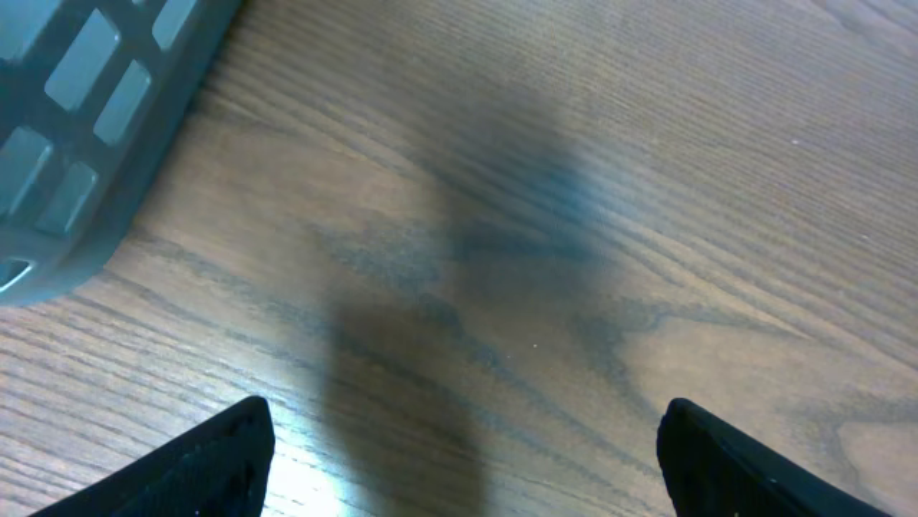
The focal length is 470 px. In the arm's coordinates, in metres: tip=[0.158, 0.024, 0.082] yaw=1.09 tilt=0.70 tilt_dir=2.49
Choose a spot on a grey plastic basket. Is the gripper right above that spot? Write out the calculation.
Grey plastic basket: at (103, 58)
Where the gripper would land: (424, 397)
Offset right in the image ≈ -0.099 m
Offset up in the image ≈ 0.096 m
Image right, in the arm's axes = (cos(yaw), sin(yaw)) = (cos(1.09), sin(1.09)) = (0.462, 0.887)
Image up, in the arm's axes = (-sin(yaw), cos(yaw)) = (-0.887, 0.462)
Move = offset right × image right + offset up × image up = -0.099 × (0.462, 0.887) + 0.096 × (-0.887, 0.462) = (-0.131, -0.043) m
New position = tip + move = (0.158, 0.024) + (-0.131, -0.043) = (0.027, -0.019) m
Length of the move = √((-0.131)² + (-0.043)²) = 0.138 m
Lined up (within 0.02 m)? 0.138 ≥ 0.02, so no
